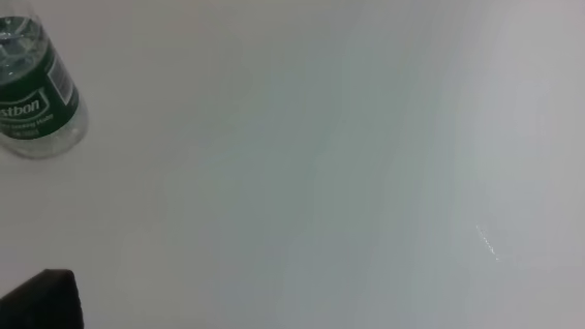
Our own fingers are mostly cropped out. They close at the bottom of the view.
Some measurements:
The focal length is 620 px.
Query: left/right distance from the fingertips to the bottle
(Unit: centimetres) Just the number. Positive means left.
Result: +16.9
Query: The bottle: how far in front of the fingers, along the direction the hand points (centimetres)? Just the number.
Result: 25.1
